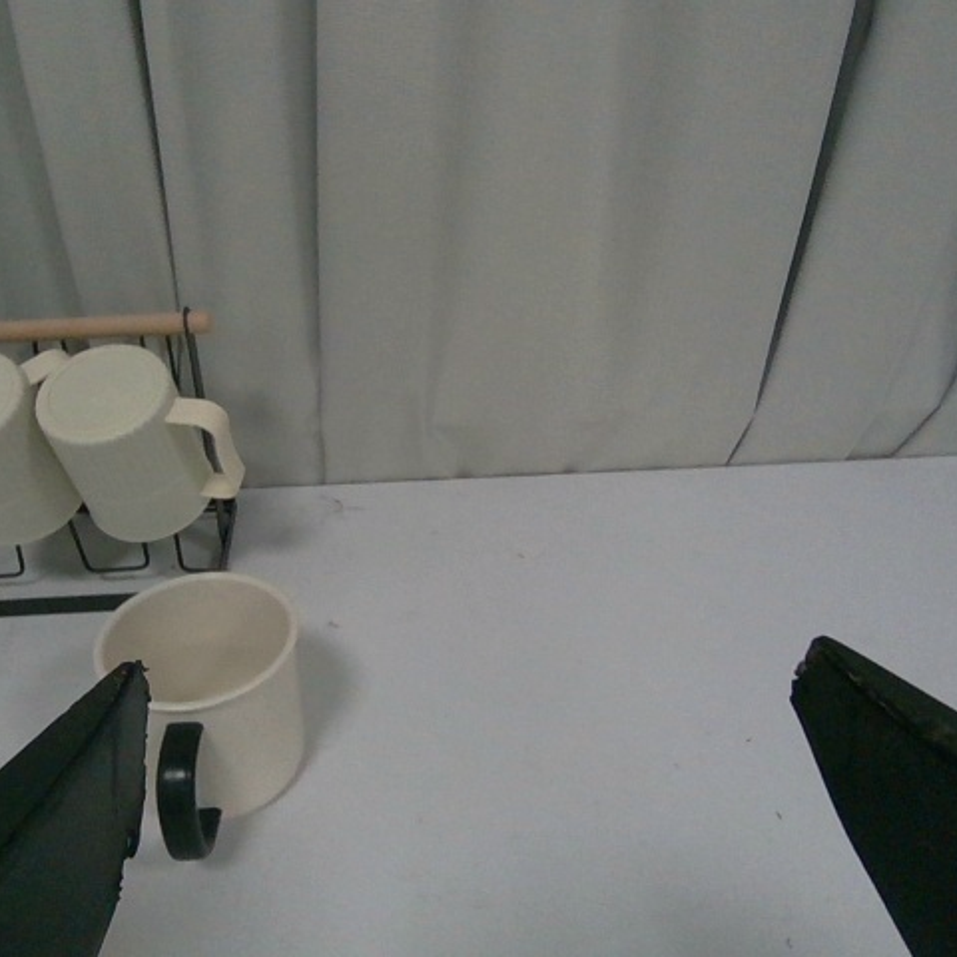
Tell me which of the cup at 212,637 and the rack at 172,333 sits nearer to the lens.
The cup.
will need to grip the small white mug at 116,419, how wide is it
Approximately 8.5 cm.
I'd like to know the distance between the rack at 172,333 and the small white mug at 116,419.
Approximately 9.2 cm.
